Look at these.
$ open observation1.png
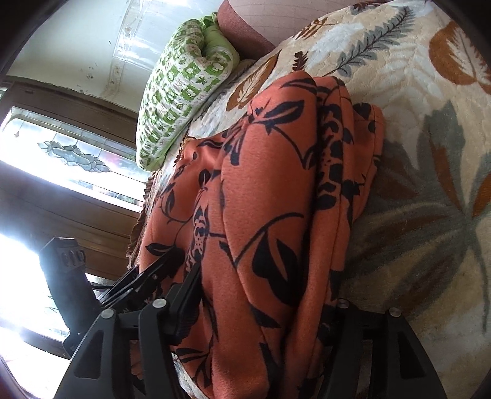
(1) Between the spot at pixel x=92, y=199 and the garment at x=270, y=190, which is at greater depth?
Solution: the spot at pixel x=92, y=199
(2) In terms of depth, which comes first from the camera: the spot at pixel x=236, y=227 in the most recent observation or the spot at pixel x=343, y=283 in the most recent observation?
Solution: the spot at pixel x=236, y=227 in the most recent observation
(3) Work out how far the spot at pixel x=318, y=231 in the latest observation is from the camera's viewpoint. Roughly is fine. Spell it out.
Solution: eight centimetres
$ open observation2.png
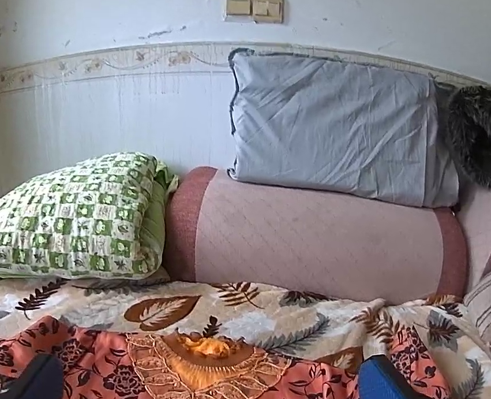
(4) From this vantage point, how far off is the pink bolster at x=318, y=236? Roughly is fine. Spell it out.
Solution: eighty-three centimetres
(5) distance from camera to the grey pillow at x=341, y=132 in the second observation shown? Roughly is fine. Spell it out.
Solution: ninety centimetres
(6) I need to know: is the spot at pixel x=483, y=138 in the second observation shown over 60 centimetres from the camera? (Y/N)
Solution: Y
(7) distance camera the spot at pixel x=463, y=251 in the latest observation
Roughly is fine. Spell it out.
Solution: eighty-one centimetres
